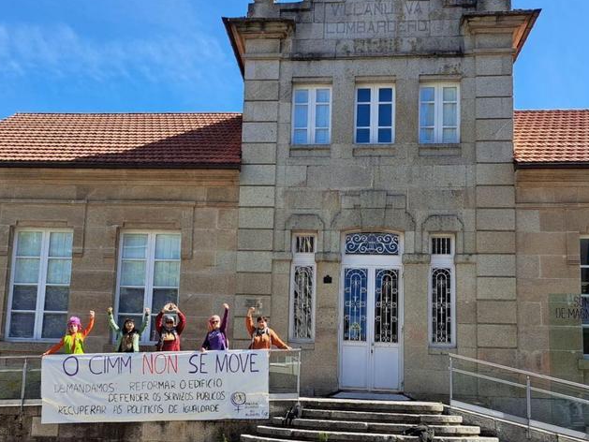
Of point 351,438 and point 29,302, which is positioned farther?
point 29,302

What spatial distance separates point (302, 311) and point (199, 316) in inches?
74.5

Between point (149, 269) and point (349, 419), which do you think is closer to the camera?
point (349, 419)

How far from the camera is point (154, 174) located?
1331 cm

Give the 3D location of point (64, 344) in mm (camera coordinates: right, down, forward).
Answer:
(-3770, 2018, 11623)

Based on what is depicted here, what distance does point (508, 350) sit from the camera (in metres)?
11.9

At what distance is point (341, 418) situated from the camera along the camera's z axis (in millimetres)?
10354

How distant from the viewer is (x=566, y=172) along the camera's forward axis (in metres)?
12.3

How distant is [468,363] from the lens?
36.9 ft

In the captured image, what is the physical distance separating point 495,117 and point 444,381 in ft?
15.8

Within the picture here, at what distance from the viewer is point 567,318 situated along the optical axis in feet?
39.2

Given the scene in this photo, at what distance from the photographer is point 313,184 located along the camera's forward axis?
42.3 ft

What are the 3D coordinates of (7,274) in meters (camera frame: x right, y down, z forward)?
(-5.41, 1.02, 13.46)

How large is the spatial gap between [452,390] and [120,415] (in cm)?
511

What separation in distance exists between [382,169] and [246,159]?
254 cm

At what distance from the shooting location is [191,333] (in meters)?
12.8

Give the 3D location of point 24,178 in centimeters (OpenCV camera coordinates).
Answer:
(-518, -82, 1370)

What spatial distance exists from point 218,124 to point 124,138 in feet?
6.68

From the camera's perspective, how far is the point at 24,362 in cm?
1110

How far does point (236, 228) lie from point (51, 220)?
3604 mm

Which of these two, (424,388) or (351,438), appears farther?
(424,388)
